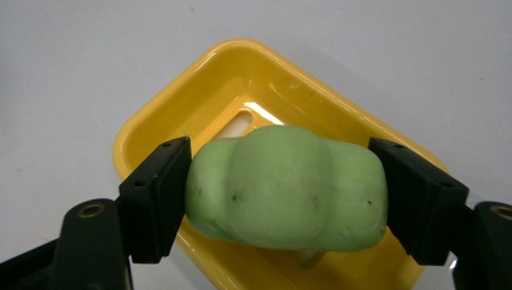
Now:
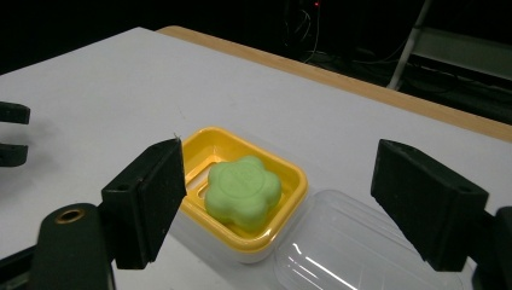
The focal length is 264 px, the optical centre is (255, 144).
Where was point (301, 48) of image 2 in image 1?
out of view
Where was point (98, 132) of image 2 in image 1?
[54, 36]
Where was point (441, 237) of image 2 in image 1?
on the gripper
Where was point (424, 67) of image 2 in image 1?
out of view
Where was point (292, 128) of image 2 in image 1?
[395, 40]
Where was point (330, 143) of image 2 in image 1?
[473, 76]
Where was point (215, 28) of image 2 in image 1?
out of view
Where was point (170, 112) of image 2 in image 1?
[170, 0]
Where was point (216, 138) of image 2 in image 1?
[250, 64]
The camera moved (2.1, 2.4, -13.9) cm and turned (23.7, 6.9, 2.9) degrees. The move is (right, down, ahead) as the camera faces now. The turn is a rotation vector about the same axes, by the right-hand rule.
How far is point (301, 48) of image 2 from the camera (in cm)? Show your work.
In image 1: out of view, so can't triangulate
Estimated depth: about 174.9 cm
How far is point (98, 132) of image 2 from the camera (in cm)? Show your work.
In image 1: (54, 36)
Lens distortion: small
With the camera's turn undone = (54, 36) rotated by (-23.7, -6.9, -2.9) degrees = (14, 157)
Disparity in x = 14 - 98 = -84 px
Pixels from centre = 14 - 255 = -241 px
Depth = (focal length * move right - pixels from centre * move ahead) / disparity = (264 * 2.1 - (-241) * (-13.9)) / (-84) = (554.4 - 3349.9) / (-84) = -2795.5 / (-84) = 33.3 cm
